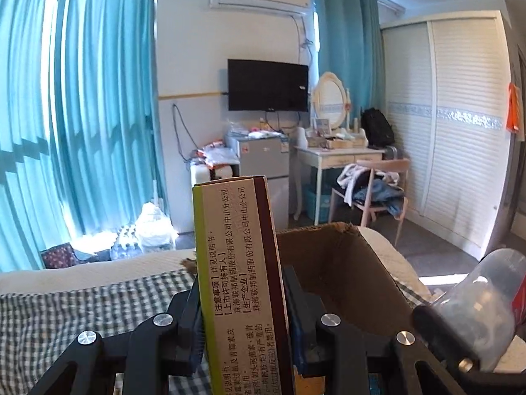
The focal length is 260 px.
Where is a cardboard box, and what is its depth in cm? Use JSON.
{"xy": [242, 295], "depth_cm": 8.7}
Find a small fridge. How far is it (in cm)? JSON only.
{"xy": [265, 157], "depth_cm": 181.0}
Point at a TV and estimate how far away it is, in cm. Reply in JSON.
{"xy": [263, 86], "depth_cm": 191.8}
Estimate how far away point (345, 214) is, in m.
2.049
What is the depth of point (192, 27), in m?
1.651
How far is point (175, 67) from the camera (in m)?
1.740
